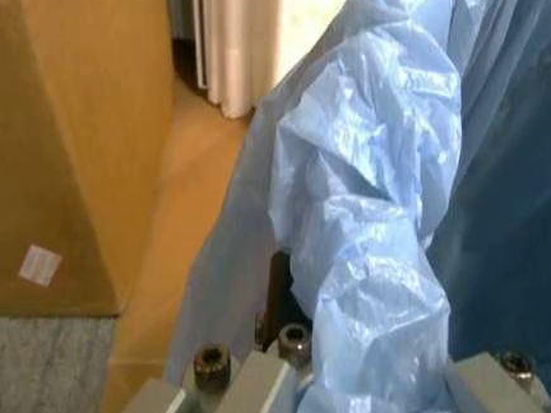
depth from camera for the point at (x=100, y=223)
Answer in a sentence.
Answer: From the viewpoint of this photo, the point at (x=100, y=223) is 40.4 cm away.
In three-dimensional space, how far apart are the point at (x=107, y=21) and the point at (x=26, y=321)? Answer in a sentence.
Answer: The direct distance between the point at (x=107, y=21) and the point at (x=26, y=321) works out to 26.6 cm.
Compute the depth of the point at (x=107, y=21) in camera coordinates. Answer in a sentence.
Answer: The depth of the point at (x=107, y=21) is 40.2 cm.
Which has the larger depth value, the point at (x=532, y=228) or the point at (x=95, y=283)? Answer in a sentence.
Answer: Between the point at (x=95, y=283) and the point at (x=532, y=228), the one that lies farther from the camera is the point at (x=95, y=283).
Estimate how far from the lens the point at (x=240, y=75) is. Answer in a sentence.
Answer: The camera sees the point at (x=240, y=75) at a depth of 63.2 cm.
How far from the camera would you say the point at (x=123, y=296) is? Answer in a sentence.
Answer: The camera is separated from the point at (x=123, y=296) by 47.1 cm.
